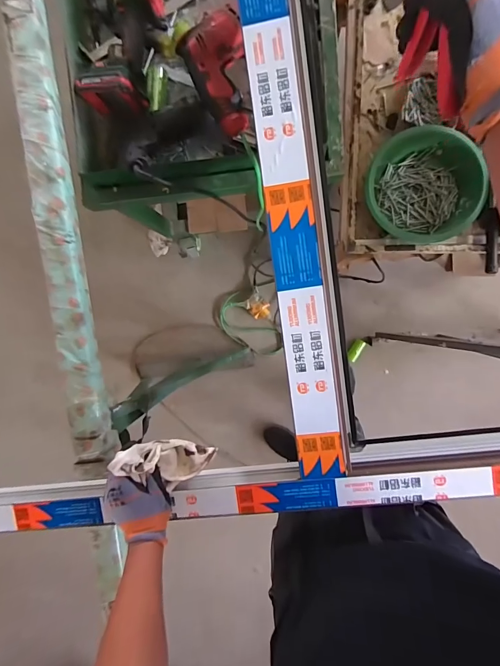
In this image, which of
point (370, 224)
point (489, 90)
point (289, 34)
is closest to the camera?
point (489, 90)

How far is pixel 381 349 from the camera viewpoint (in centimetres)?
137.9

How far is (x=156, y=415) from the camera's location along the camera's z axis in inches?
55.27

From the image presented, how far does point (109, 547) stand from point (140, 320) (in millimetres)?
985

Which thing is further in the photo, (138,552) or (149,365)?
(149,365)

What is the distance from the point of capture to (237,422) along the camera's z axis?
1555mm

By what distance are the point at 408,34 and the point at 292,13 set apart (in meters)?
0.250

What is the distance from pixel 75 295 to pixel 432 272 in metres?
1.092

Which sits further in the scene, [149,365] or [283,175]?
[149,365]

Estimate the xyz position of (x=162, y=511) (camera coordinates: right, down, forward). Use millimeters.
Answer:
(-133, 271, 543)

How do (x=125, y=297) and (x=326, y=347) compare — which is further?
(x=125, y=297)

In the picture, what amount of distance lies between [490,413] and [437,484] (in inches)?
37.48

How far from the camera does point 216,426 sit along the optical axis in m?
1.524

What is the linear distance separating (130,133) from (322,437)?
69.8 cm

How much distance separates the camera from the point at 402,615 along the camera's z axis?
42.1cm

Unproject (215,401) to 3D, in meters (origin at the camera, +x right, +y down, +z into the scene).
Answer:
(-0.147, 0.293, 1.527)

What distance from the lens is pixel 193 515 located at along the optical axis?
0.564 meters

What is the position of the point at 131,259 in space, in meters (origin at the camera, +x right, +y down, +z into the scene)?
(-0.471, -0.295, 1.426)

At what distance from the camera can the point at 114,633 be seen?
0.427 m

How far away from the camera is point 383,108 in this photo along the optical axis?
2.532 ft

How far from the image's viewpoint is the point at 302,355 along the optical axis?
1.740 ft

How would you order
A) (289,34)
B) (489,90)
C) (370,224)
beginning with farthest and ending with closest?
1. (370,224)
2. (289,34)
3. (489,90)

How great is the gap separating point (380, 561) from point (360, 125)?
0.814 metres
